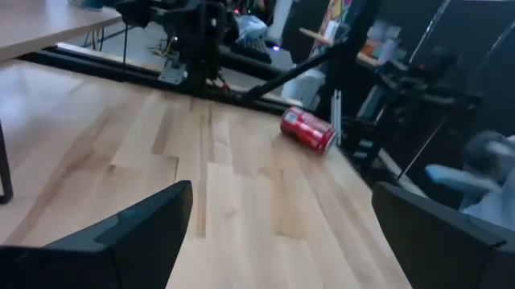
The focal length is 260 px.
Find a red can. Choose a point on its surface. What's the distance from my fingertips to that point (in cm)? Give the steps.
Where the fingertips would meet: at (284, 192), depth ≈ 11.0 cm
Red can: at (302, 125), depth ≈ 58.9 cm
Forward = object depth − fingertip depth = 58.9 − 11.0 = 47.9 cm
Right of the fingertips ≈ 8.7 cm
Down from the fingertips ≈ -6.8 cm
Straight-line distance = √(forward² + right² + down²) = √(47.9² + 8.7² + (-6.8)²) = 49.2 cm
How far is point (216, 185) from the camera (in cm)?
38.7
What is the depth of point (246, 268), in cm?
28.3
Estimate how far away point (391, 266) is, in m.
0.353
